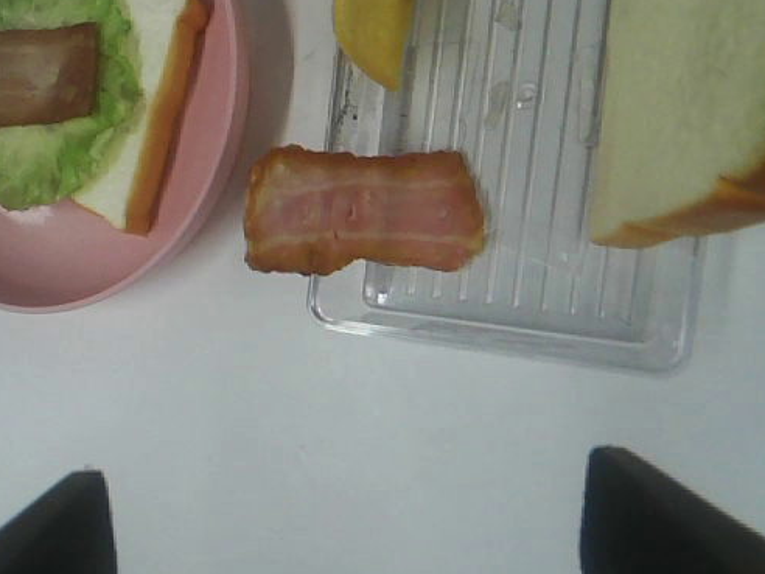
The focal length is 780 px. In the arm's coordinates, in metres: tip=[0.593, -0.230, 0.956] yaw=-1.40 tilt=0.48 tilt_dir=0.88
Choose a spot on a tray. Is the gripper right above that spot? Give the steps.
Tray: at (504, 64)
Spot straight below the gripper: (483, 385)
Gap right in the picture ~ 0.008 m
Gap up in the picture ~ 0.129 m
Picture right, in the arm's axes = (cos(yaw), sin(yaw)) = (cos(-1.40), sin(-1.40)) = (0.170, -0.985)
Picture up, in the arm's axes = (-sin(yaw), cos(yaw)) = (0.985, 0.170)
Move = gap right * picture right + gap up * picture up = 0.008 * (0.170, -0.985) + 0.129 * (0.985, 0.170) = (0.128, 0.014) m
Goal = tip + move = (0.593, -0.230) + (0.128, 0.014) = (0.721, -0.216) m
Distance to move = sqrt(0.128**2 + 0.014**2) = 0.129 m
Lined up (within 0.02 m)? 0.129 >= 0.02, so no
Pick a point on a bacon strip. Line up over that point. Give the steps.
Bacon strip: at (324, 212)
Spot straight below the gripper: (483, 385)
Gap right in the picture ~ -0.048 m
Gap up in the picture ~ 0.065 m
Picture right, in the arm's axes = (cos(yaw), sin(yaw)) = (cos(-1.40), sin(-1.40)) = (0.170, -0.985)
Picture up, in the arm's axes = (-sin(yaw), cos(yaw)) = (0.985, 0.170)
Move = gap right * picture right + gap up * picture up = -0.048 * (0.170, -0.985) + 0.065 * (0.985, 0.170) = (0.056, 0.058) m
Goal = tip + move = (0.593, -0.230) + (0.056, 0.058) = (0.649, -0.172) m
Distance to move = sqrt(0.056**2 + 0.058**2) = 0.081 m
Lined up to begin with (within 0.02 m)? 0.081 >= 0.02, so no
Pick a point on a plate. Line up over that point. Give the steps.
Plate: at (47, 259)
Spot straight below the gripper: (483, 385)
Gap right in the picture ~ -0.204 m
Gap up in the picture ~ 0.053 m
Picture right, in the arm's axes = (cos(yaw), sin(yaw)) = (cos(-1.40), sin(-1.40)) = (0.170, -0.985)
Picture up, in the arm's axes = (-sin(yaw), cos(yaw)) = (0.985, 0.170)
Move = gap right * picture right + gap up * picture up = -0.204 * (0.170, -0.985) + 0.053 * (0.985, 0.170) = (0.018, 0.210) m
Goal = tip + move = (0.593, -0.230) + (0.018, 0.210) = (0.611, -0.020) m
Distance to move = sqrt(0.018**2 + 0.210**2) = 0.211 m
Lined up to begin with (within 0.02 m)? 0.211 >= 0.02, so no
